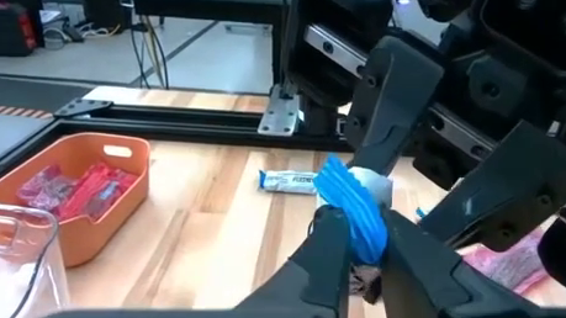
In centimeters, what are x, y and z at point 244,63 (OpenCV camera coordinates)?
(-32.3, -83.9, 355.7)

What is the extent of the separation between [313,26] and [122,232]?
33.0 cm

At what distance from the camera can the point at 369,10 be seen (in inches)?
6.33

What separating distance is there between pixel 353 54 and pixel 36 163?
390 millimetres

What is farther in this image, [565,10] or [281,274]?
[565,10]

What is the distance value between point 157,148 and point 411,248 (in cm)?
53.2

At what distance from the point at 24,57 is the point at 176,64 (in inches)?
51.77

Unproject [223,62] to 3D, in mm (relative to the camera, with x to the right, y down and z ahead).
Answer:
(-502, -843, 3545)

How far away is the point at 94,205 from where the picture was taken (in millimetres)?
423

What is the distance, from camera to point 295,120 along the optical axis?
0.599 metres

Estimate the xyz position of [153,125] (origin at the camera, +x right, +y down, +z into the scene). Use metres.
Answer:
(-0.186, -0.049, 0.604)

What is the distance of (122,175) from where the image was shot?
0.464 metres

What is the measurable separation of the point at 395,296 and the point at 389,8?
0.124 m

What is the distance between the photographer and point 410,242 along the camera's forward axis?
82 millimetres

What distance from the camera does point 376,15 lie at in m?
0.163

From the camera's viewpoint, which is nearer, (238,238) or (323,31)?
(323,31)

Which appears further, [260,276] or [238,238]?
[238,238]

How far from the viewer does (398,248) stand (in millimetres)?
81

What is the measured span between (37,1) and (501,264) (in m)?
4.288

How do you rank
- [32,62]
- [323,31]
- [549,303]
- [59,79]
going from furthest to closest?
[32,62] → [59,79] → [549,303] → [323,31]

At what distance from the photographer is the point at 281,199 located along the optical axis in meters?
0.473

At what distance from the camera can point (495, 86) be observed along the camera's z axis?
14.5 centimetres

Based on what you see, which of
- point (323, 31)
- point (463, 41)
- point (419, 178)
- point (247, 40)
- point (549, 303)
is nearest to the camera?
point (463, 41)
